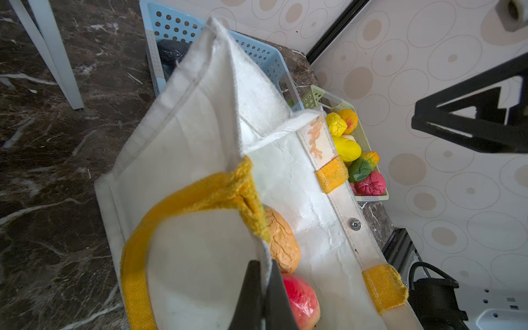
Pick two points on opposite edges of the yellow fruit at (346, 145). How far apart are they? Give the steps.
Real size ≈ 6.1 cm
Endpoints: (344, 137), (352, 160)
Apparent size = √((352 − 344)² + (160 − 137)²) = 24 px
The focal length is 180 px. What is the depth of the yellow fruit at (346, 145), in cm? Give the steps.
Distance from the camera = focal length × real size / apparent size = 180 × 6.1 / 24 = 45.8 cm
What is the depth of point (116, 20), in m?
0.334
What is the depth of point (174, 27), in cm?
32.9
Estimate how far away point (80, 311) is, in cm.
18.6
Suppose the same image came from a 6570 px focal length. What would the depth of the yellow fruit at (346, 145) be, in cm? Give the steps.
Distance from the camera = focal length × real size / apparent size = 6570 × 6.1 / 24 = 1669.9 cm
